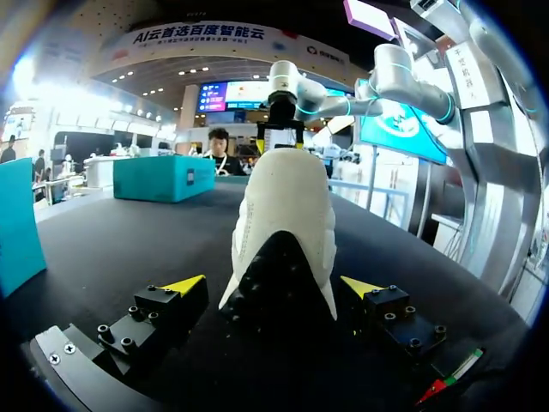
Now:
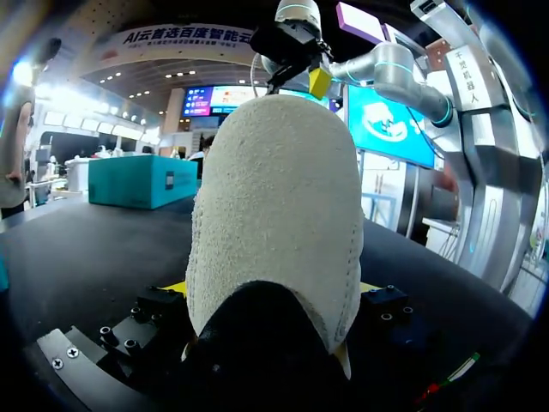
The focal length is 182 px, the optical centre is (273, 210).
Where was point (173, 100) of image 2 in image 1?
[188, 97]
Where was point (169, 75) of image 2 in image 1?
[182, 73]
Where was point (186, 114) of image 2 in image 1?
[201, 110]
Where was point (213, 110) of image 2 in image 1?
[228, 105]
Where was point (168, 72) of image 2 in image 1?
[181, 69]
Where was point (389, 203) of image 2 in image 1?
[403, 199]
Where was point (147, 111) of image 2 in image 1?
[162, 108]
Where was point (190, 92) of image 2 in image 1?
[204, 88]
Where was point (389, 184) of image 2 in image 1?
[403, 180]
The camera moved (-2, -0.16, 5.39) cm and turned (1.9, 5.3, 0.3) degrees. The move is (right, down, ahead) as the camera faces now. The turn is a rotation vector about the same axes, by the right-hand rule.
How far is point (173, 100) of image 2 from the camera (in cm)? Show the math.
Same point in image 1: (188, 97)
Lens distortion: too large to triangulate
Depth by eye ≈ 540.5 cm
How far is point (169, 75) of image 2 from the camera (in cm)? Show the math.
Same point in image 1: (182, 73)
Lens distortion: too large to triangulate
Depth by eye ≈ 458.5 cm
